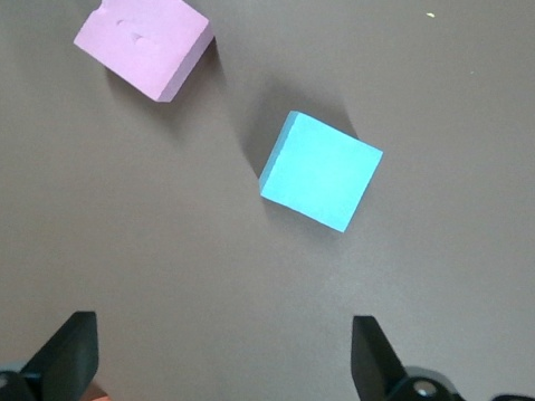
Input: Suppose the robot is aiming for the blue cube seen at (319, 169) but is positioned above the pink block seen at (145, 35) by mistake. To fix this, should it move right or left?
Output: Right
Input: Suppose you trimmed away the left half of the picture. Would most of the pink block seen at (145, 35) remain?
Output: No
